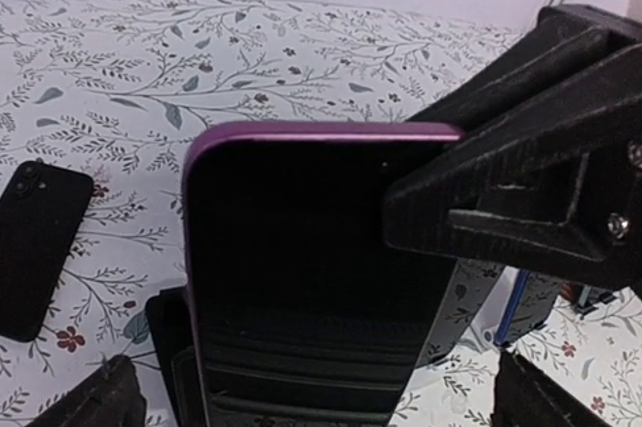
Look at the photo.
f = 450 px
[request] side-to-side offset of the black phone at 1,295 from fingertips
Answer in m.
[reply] Roughly 0.21 metres to the left.
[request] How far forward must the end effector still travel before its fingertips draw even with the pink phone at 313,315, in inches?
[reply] Looks like 1 inch.
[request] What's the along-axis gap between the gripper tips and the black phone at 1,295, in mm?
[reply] 116 millimetres from the fingertips.
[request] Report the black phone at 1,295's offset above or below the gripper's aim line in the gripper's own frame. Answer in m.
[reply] Move 0.10 metres down.
